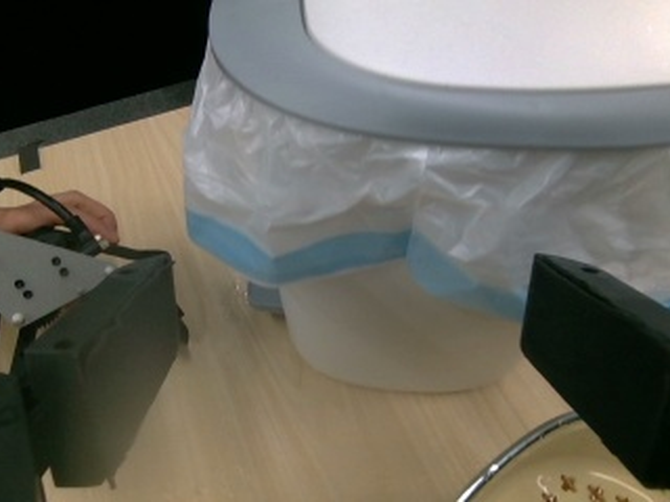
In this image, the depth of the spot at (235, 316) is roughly 36.6 centimeters.
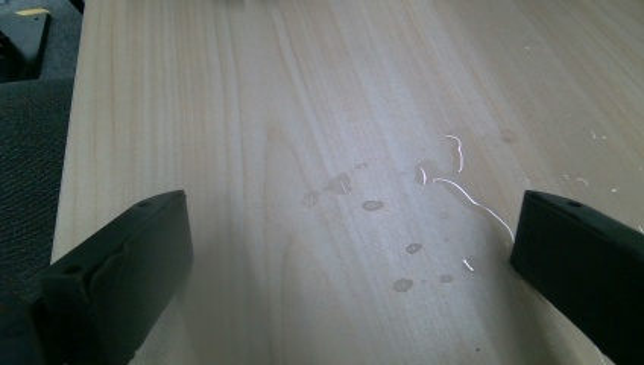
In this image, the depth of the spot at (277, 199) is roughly 10.4 centimeters.
